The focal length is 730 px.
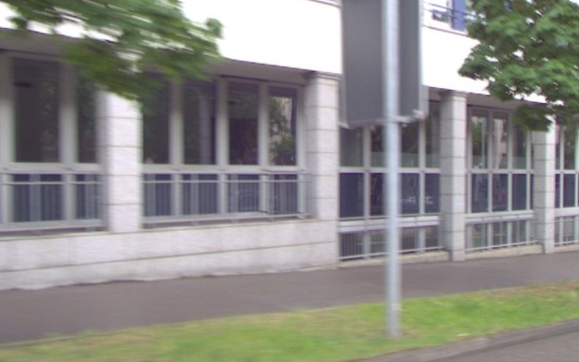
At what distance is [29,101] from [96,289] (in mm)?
7604

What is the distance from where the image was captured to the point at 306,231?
50.0ft

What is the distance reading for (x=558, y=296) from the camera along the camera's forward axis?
1222 centimetres

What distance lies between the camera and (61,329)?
8.04 metres

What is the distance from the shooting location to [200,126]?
2056cm

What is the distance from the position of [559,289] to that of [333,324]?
6.25 meters

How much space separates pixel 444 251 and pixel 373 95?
10849mm

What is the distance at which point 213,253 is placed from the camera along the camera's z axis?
530 inches

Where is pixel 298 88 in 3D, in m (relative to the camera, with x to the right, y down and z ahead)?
(0.20, -2.15, 17.88)

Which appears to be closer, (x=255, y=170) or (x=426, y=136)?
(x=255, y=170)

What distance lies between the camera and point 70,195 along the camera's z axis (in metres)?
11.5

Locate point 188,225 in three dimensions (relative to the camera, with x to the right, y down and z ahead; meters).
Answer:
(-1.82, 0.77, 13.06)

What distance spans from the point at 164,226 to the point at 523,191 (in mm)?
16256

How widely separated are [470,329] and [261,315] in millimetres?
2461

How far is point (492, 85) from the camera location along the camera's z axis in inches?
499

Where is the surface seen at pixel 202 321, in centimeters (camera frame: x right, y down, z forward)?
(-100, 154, 828)

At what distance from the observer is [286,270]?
48.6ft

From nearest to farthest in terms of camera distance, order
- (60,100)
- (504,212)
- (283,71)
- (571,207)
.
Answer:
1. (60,100)
2. (283,71)
3. (504,212)
4. (571,207)

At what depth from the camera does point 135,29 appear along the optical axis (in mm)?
5219

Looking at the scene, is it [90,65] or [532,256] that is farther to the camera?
[532,256]

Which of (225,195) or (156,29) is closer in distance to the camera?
(156,29)

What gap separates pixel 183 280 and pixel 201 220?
221 centimetres

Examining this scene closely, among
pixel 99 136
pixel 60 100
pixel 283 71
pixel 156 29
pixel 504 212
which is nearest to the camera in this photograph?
pixel 156 29
